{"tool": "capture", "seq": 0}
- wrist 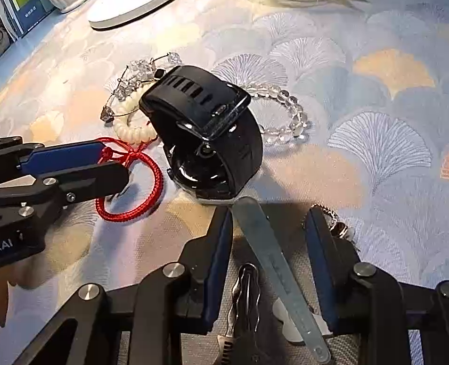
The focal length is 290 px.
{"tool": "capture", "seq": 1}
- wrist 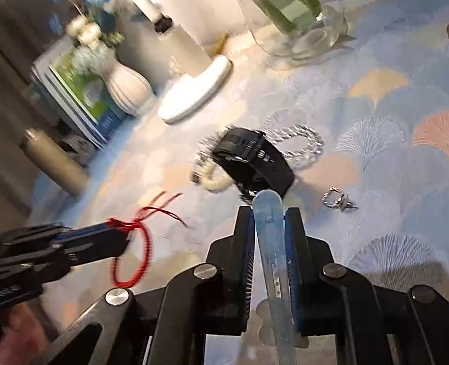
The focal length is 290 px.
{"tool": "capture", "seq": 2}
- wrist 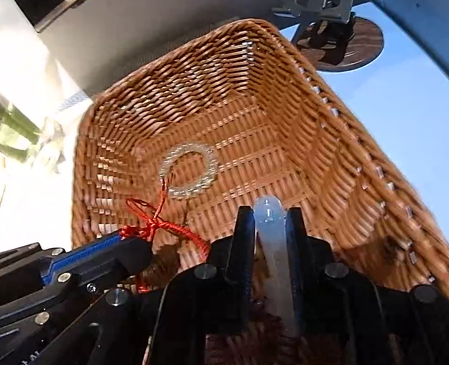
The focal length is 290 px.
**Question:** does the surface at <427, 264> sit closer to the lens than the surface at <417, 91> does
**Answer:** Yes.

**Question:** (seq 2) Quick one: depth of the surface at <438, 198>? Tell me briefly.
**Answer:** Somewhere near 151 mm.

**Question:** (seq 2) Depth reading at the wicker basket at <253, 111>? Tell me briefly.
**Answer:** 244 mm from the camera.

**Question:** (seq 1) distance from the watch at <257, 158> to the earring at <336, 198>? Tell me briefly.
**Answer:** About 63 mm apart.

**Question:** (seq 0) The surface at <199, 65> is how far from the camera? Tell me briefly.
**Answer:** That's 213 mm.

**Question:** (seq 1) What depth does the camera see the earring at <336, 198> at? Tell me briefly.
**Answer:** I'd estimate 193 mm.

